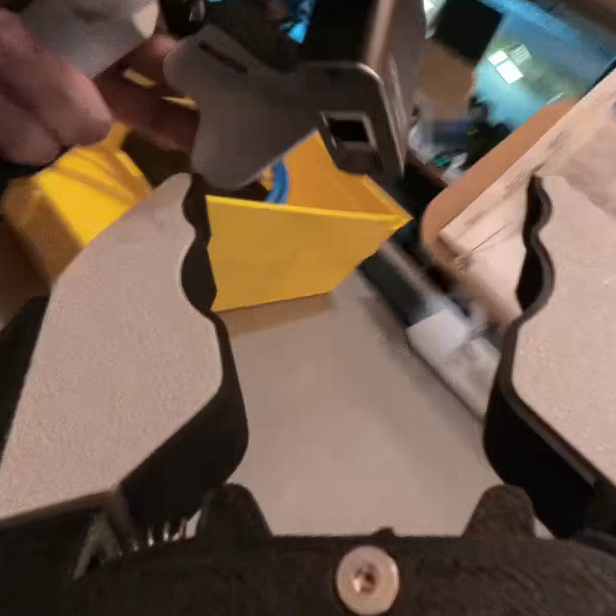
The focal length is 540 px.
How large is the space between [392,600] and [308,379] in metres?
0.34

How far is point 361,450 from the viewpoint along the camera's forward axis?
0.37 m

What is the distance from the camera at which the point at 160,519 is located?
0.248 ft

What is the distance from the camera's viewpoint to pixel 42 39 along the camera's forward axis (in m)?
0.15

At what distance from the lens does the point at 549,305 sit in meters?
0.08

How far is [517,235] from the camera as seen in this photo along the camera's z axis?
18.83 inches

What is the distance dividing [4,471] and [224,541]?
0.03 meters

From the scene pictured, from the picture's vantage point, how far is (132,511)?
2.79 inches

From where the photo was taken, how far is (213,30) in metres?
0.18

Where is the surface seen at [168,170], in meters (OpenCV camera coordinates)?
(-0.113, -0.119, 0.445)

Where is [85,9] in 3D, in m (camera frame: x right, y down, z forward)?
(-0.049, -0.067, 0.115)

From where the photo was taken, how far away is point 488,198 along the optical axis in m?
0.50

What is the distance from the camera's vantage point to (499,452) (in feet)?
0.26

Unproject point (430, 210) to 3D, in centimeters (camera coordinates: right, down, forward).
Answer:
(12.3, -10.1, 51.2)

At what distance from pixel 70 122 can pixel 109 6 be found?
0.177 ft
